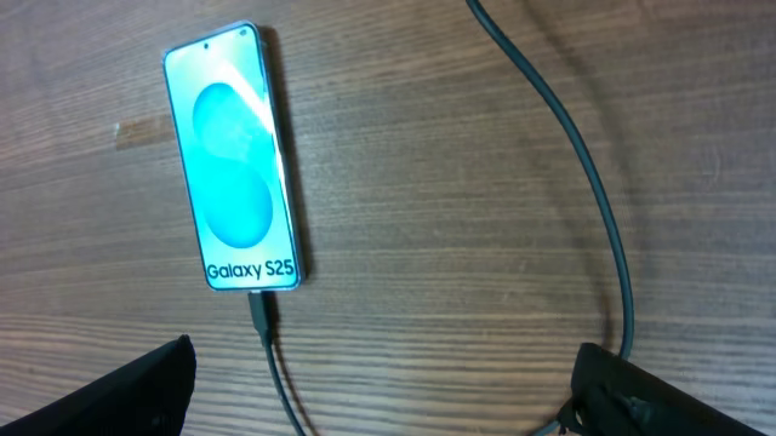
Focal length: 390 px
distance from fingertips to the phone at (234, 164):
6 inches
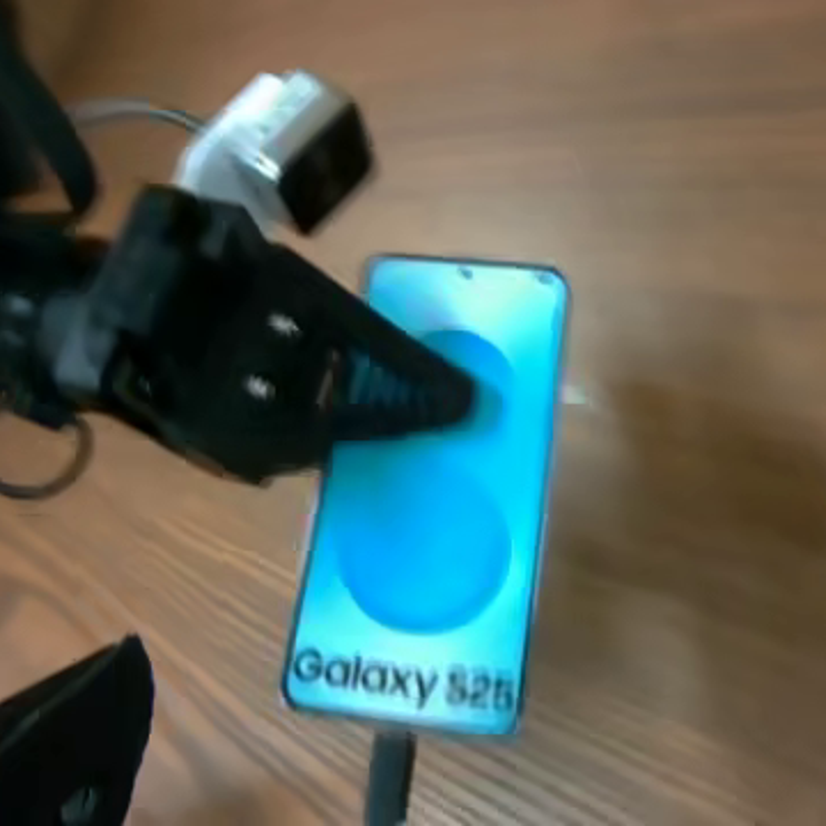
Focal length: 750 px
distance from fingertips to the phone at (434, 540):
5 inches
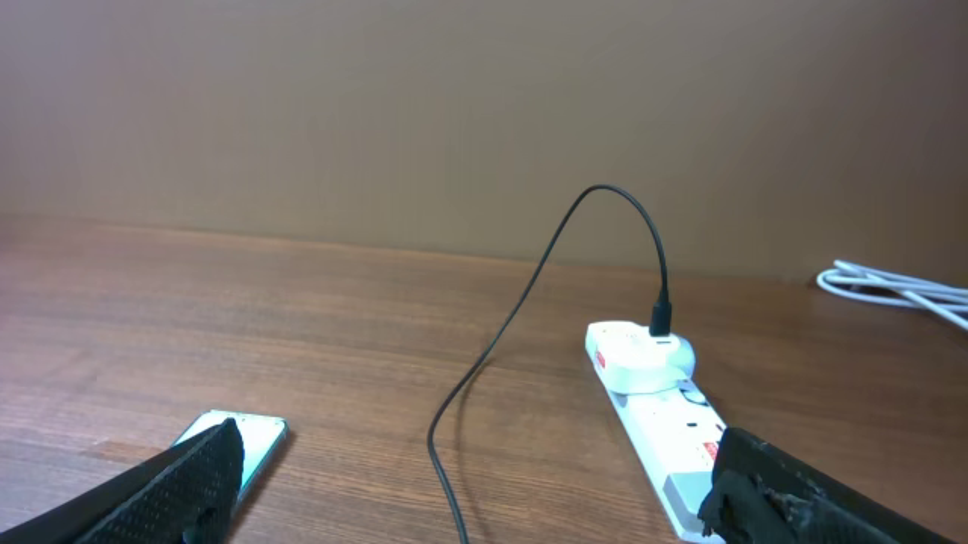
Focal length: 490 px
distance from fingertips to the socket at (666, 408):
11 inches
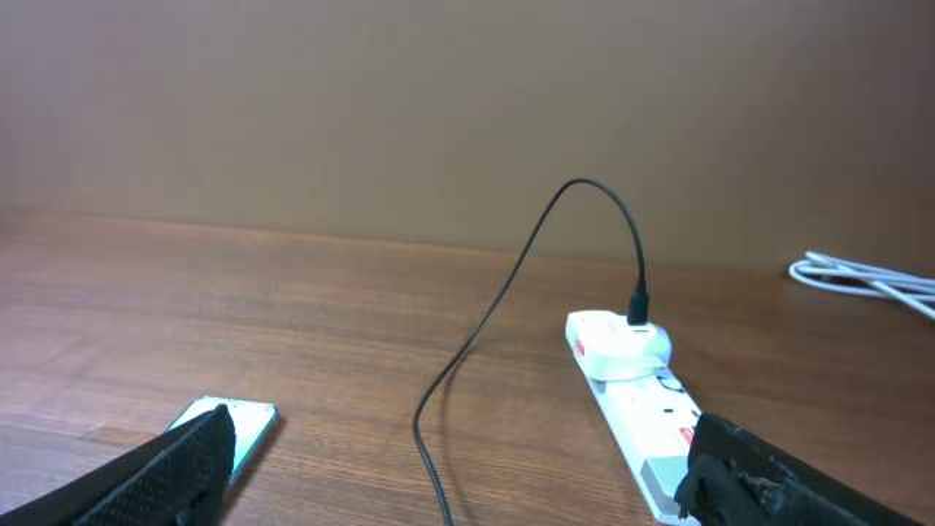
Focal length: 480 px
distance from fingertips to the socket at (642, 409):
11 inches
